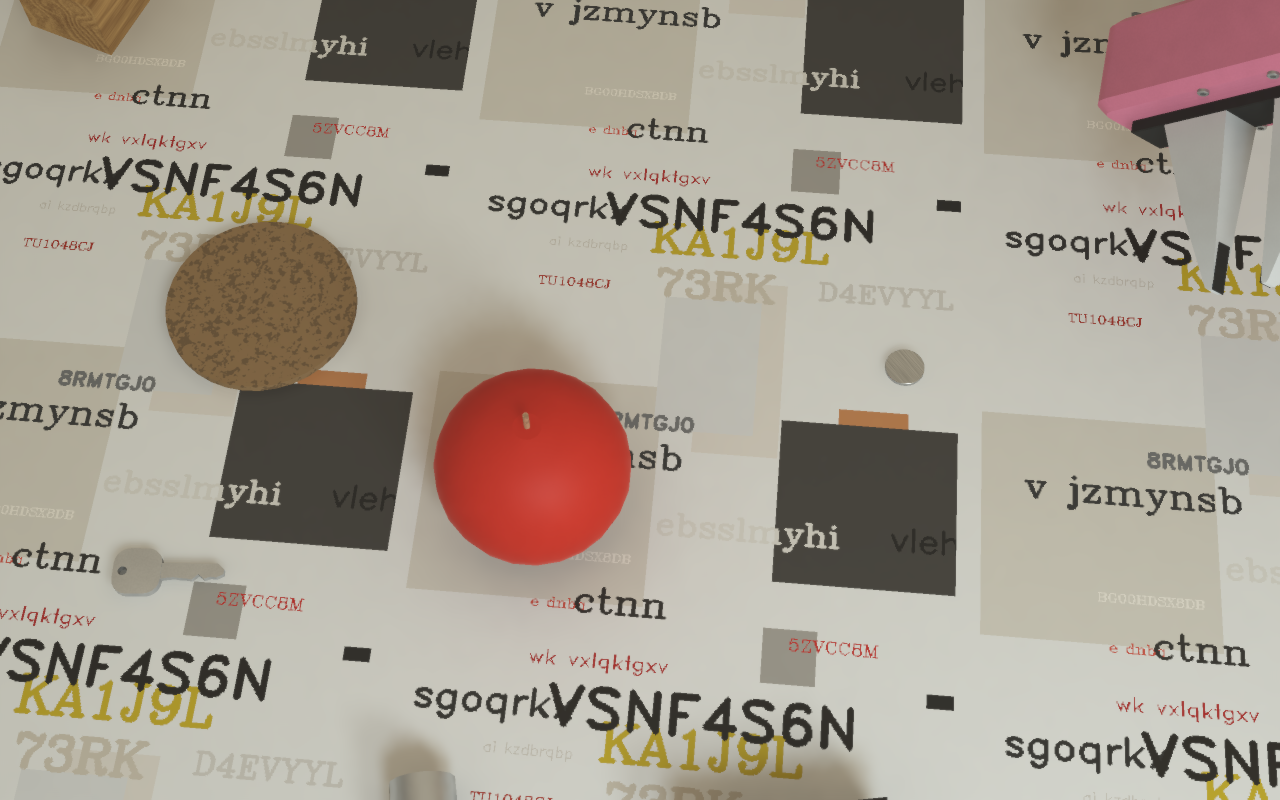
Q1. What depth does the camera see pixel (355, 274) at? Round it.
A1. Its depth is about 88 centimeters.

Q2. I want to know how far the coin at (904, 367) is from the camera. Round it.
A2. Estimated at 85 centimeters.

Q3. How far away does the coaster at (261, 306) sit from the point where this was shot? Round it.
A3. 87 centimeters, roughly.

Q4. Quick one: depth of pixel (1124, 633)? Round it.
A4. Depth: 79 centimeters.

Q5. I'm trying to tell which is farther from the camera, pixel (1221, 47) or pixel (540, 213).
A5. It would be pixel (540, 213).

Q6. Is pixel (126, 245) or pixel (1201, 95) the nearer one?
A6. Pixel (1201, 95) is the nearer one.

